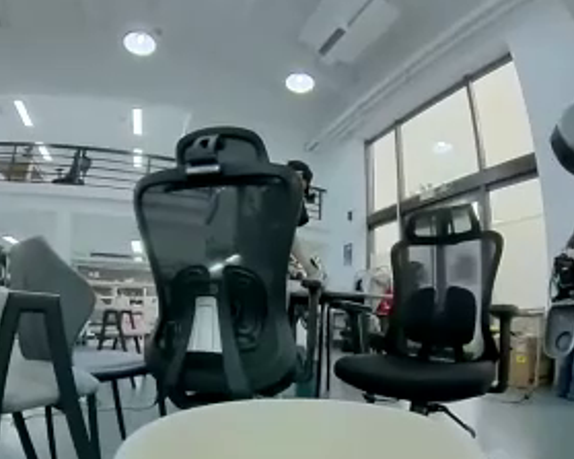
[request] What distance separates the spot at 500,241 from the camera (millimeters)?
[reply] Roughly 1162mm from the viewpoint.
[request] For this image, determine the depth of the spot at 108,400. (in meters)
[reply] Around 1.658m.
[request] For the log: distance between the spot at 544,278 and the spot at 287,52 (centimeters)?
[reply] About 526.9cm.
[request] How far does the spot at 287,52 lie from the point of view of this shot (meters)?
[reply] The camera is 5.437m from the spot at 287,52.
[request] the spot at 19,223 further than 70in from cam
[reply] Yes
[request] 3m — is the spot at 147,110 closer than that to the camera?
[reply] No
